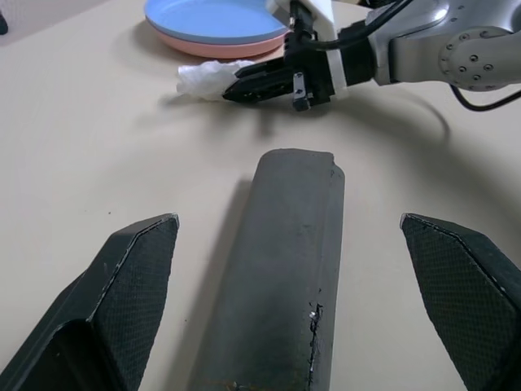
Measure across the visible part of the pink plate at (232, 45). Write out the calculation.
Actual size ≈ 13.6 cm
Opposite edges: (164, 42), (278, 47)
Size in the image = sqrt((278 - 164)^2 + (47 - 42)^2) = 114 px
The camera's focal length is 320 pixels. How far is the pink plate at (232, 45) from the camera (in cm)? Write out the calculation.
Depth = focal length * actual size / size in the image = 320 * 13.6 / 114 = 38.2 cm
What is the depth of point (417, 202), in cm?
24.3
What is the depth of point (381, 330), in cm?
17.9
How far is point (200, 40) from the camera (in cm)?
35.2
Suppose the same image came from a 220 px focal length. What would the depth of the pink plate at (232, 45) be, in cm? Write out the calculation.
Depth = focal length * actual size / size in the image = 220 * 13.6 / 114 = 26.2 cm
